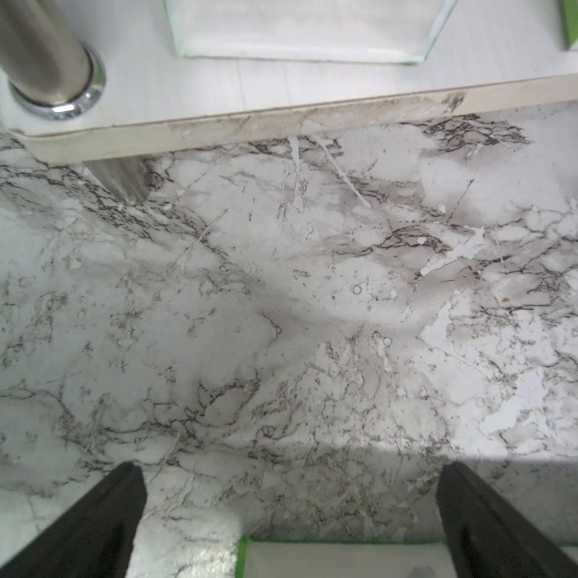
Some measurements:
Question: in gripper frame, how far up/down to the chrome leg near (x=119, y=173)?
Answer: Up: 2.7 in

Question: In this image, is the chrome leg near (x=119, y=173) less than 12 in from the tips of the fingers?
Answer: Yes

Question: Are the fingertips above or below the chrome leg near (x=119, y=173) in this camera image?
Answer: Below

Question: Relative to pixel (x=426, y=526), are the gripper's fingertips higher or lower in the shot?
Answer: Higher

